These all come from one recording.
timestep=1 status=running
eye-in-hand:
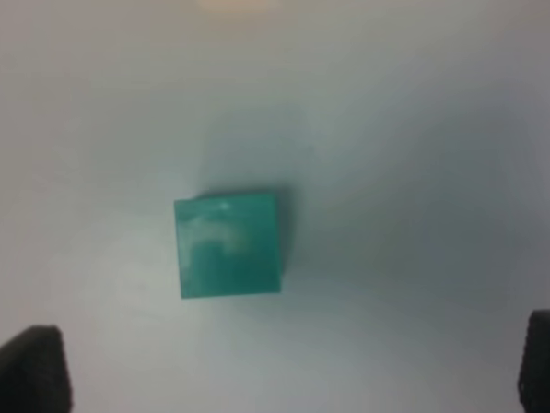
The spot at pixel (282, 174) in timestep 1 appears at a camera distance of 10.4 inches.
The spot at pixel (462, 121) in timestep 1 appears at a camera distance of 10.4 inches.
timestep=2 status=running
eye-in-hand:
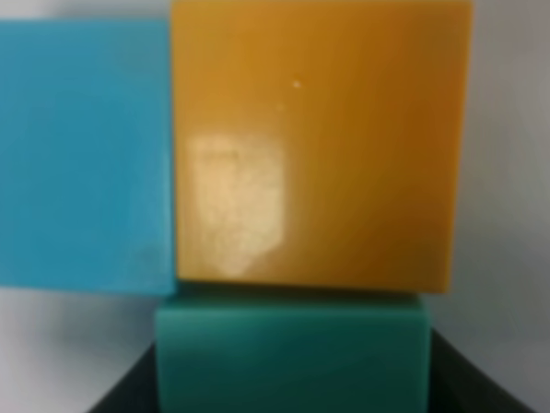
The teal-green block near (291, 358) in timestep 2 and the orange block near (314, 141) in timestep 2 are 1.3 inches apart.
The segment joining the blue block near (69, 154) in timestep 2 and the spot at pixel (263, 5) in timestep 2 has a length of 1.4 inches.
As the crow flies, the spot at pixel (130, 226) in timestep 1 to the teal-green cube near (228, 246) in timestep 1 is 2.6 inches.
